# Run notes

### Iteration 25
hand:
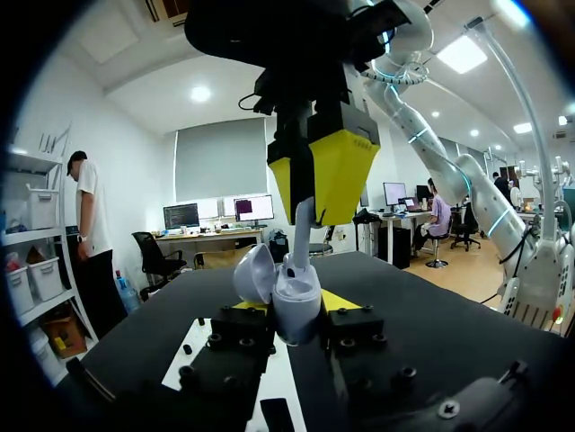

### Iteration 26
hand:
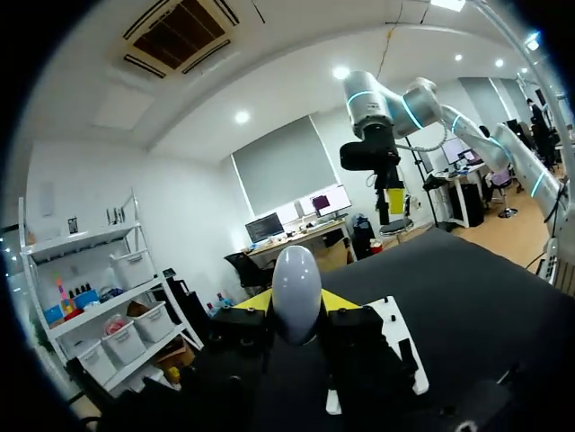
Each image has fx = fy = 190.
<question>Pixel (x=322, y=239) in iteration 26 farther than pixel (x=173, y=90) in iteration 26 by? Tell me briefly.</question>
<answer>Close to 1.67 m.</answer>
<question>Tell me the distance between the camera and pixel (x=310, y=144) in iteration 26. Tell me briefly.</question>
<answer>Estimated at 2.92 m.</answer>
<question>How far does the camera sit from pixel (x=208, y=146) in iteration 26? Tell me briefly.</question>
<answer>2.57 m, roughly.</answer>
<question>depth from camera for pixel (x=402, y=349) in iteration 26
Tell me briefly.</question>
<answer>Roughly 0.22 m from the viewpoint.</answer>
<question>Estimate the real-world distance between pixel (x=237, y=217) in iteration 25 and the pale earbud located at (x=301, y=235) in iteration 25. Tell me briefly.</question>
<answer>approx 2.64 m</answer>
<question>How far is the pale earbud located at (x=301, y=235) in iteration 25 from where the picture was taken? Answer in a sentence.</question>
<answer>It's about 0.09 m away.</answer>
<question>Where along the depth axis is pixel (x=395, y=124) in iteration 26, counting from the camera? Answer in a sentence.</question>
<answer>Pixel (x=395, y=124) in iteration 26 sits about 0.37 m away.</answer>
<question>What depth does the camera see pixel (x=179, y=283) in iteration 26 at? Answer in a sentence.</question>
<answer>Pixel (x=179, y=283) in iteration 26 sits about 1.53 m away.</answer>
